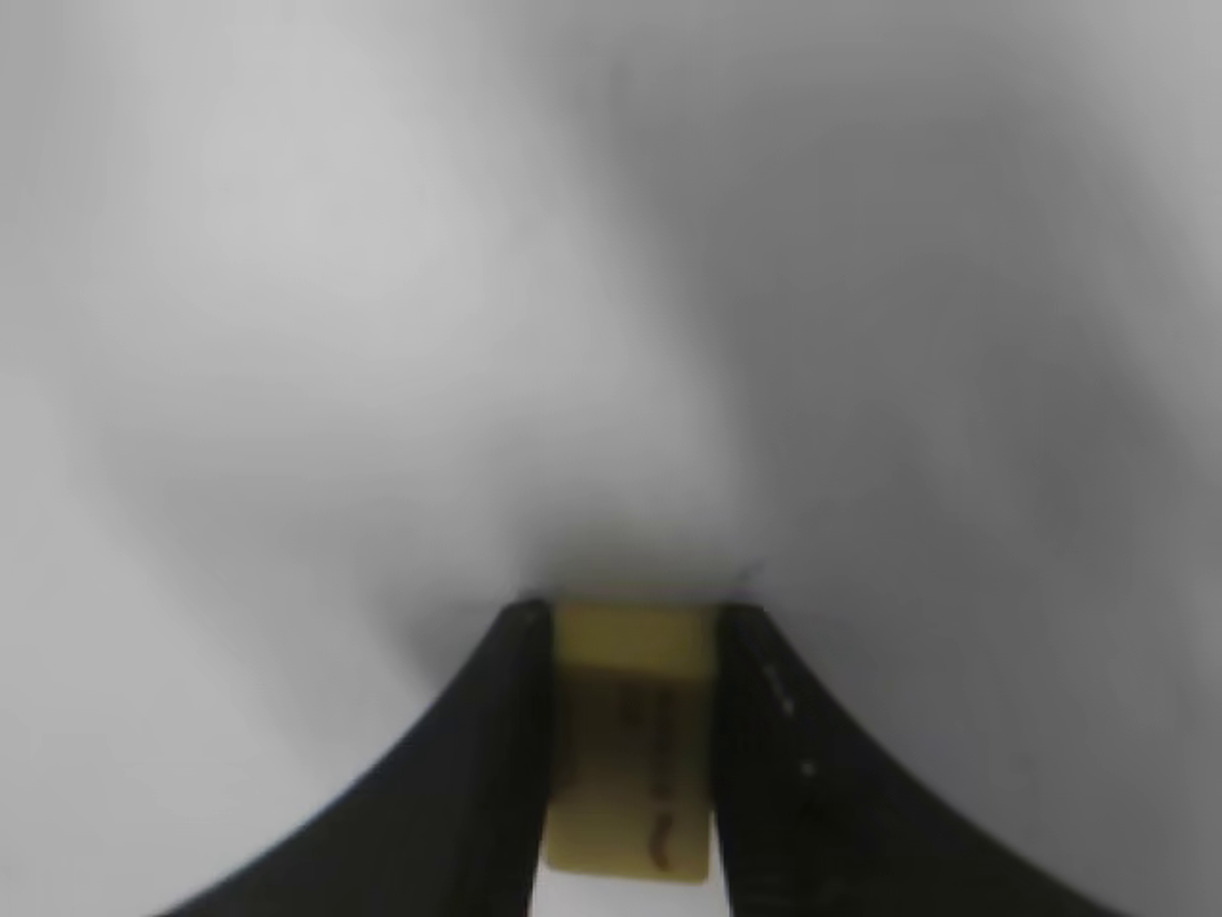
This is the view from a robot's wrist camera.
| the yellow eraser longest visible dimension | 3 centimeters |
